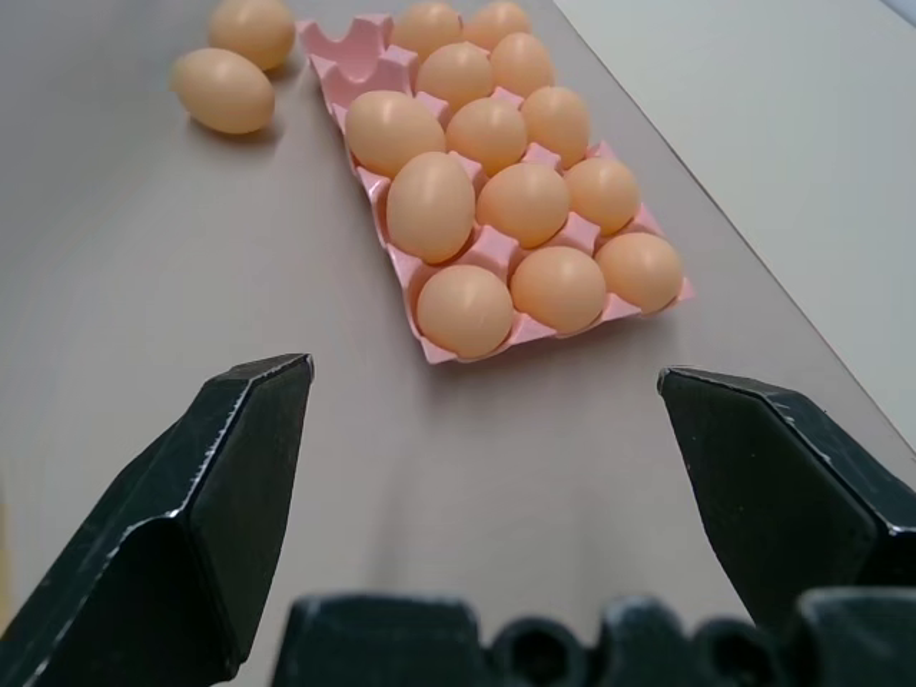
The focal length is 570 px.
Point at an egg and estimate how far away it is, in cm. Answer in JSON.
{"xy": [223, 92], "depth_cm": 27.8}
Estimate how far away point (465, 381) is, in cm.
24.7
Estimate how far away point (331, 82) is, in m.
0.298
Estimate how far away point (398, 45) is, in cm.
32.2
